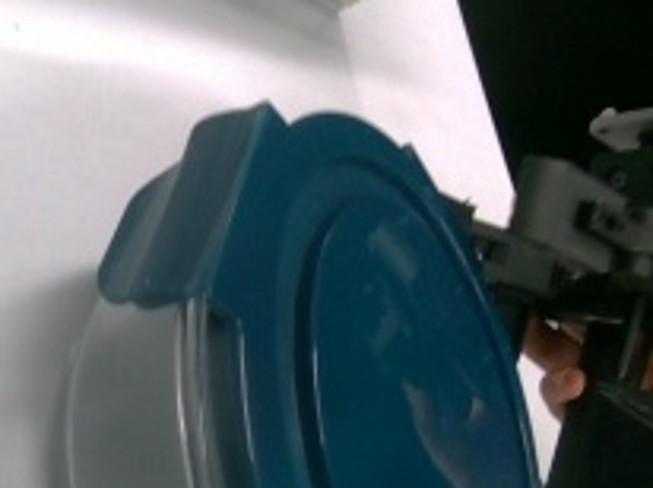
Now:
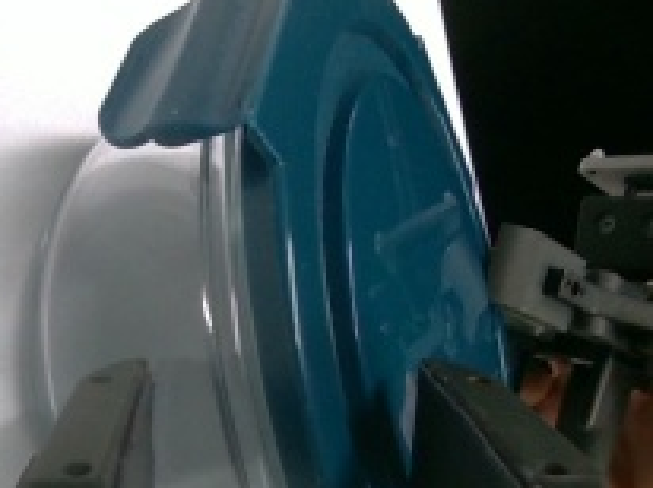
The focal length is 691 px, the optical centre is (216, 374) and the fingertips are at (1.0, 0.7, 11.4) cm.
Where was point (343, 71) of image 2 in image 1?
[317, 204]
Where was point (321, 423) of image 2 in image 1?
out of view
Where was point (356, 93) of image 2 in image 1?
[332, 218]
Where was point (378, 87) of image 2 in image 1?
[360, 207]
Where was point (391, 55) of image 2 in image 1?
[372, 170]
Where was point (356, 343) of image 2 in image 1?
[322, 451]
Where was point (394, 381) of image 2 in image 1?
[370, 484]
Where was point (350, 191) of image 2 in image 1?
[319, 312]
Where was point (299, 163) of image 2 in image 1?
[261, 307]
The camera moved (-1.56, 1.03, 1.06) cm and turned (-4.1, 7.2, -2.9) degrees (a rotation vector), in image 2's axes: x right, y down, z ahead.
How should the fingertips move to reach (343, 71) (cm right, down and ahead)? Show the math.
Match in image 1: (317, 204)
Lens distortion: small
With the camera's turn undone = (317, 204) rotated by (4.1, -7.2, 2.9) degrees = (240, 156)
Disparity in x = 240 - 343 = -103 px
Pixels from centre = 240 - 216 = 24 px
Depth = (focal length * move right - pixels from centre * move ahead) / disparity = (691 * (-1.56) - 24 * 1.06) / (-103) = (-1077.96 - 25.44) / (-103) = -1103.4 / (-103) = 10.7 cm
Right of the camera = (x - centre x) * depth / focal length = (343 - 216) * 10.7 / 691 = 2.0 cm
Down from the camera = (y - centre y) * depth / focal length = (71 - 374) * 10.7 / 691 = -4.7 cm
From the fingertips = (right, down, depth) - fingertips = (2.0, -4.7, 10.7) - (1.0, 0.7, 11.4) = (1.0, -5.4, -0.7) cm
Would the fingertips close on that exact spot? no
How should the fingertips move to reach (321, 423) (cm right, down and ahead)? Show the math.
Match in image 1: out of view, so can't triangulate
Depth: about 9.4 cm
Right of the camera = (x - centre x) * depth / focal length = (321 - 216) * 9.4 / 691 = 1.4 cm
Down from the camera = (y - centre y) * depth / focal length = (423 - 374) * 9.4 / 691 = 0.7 cm
From the fingertips = (right, down, depth) - fingertips = (1.4, 0.7, 9.4) - (1.0, 0.7, 11.4) = (0.4, 0.0, -2.0) cm
Would the fingertips close on that exact spot? yes
